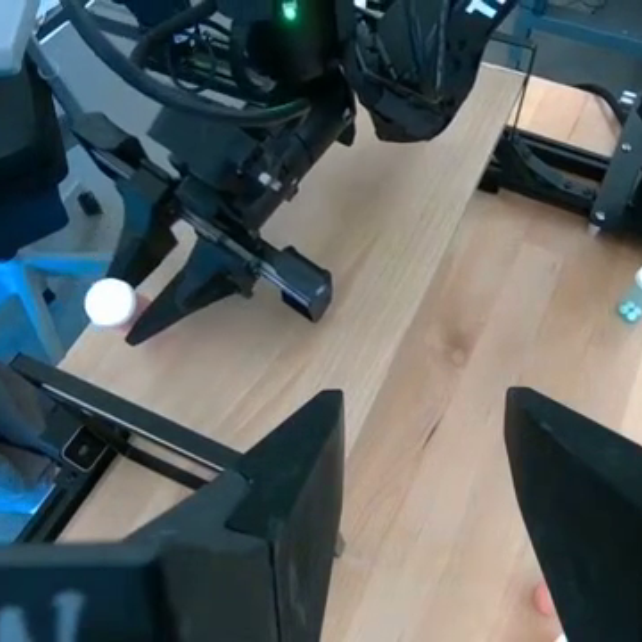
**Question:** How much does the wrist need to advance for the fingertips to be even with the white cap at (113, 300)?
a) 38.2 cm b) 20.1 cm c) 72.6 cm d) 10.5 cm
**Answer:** b

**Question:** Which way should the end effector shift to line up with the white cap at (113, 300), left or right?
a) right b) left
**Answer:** b

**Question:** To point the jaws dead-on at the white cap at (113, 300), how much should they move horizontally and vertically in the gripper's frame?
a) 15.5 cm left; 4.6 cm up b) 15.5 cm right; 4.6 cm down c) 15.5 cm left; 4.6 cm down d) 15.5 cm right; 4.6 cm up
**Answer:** c

